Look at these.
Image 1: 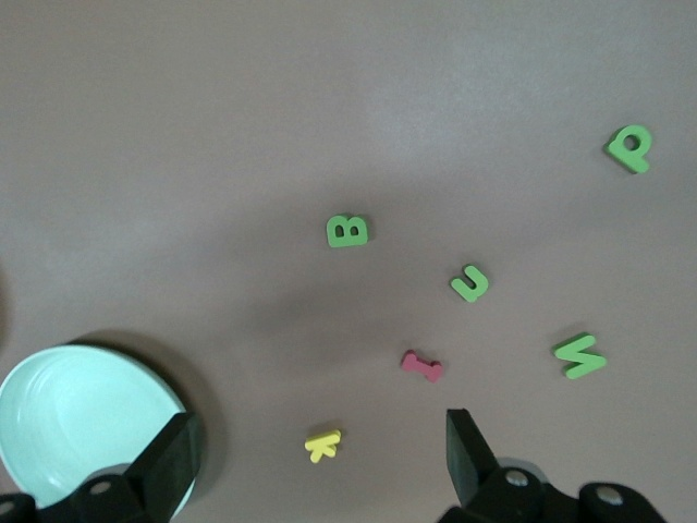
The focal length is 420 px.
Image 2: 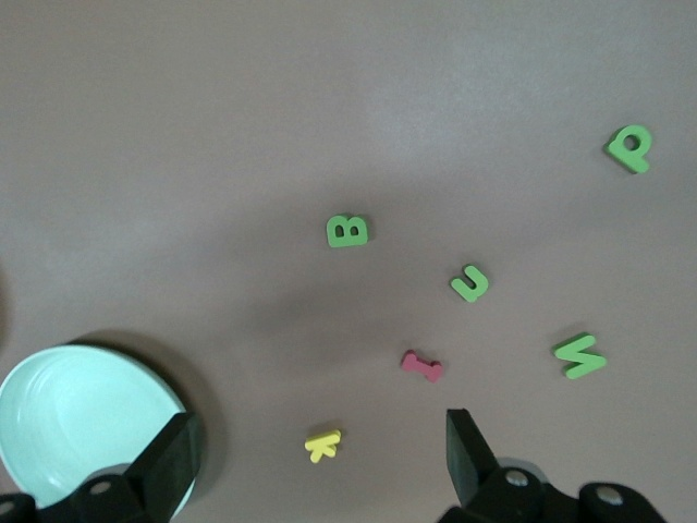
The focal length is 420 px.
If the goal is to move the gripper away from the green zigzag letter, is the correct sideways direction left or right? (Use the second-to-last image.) Left.
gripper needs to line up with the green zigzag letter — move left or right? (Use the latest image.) Right.
